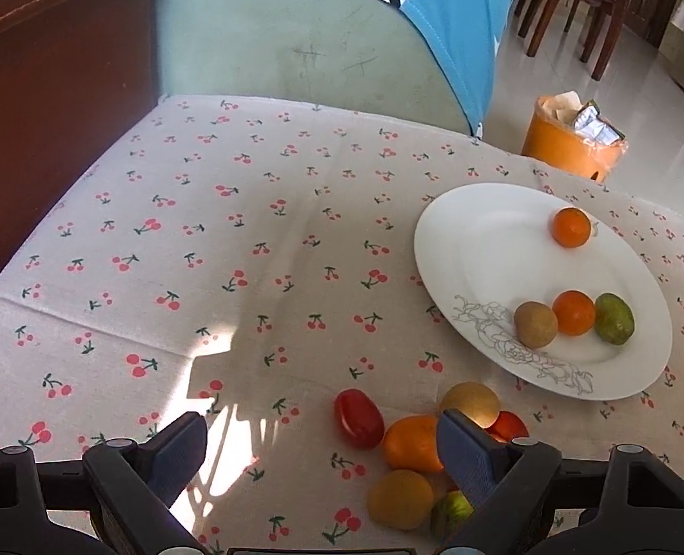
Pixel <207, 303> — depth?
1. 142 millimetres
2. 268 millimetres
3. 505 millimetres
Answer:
2
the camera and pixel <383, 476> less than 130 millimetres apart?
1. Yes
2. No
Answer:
2
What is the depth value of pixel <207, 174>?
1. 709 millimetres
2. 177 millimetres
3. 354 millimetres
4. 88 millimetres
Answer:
3
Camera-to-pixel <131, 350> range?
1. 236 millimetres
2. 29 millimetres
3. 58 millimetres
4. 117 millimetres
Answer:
1
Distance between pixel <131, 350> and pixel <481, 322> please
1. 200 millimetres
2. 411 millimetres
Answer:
1
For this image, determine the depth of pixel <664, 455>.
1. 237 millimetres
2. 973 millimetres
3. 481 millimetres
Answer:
1
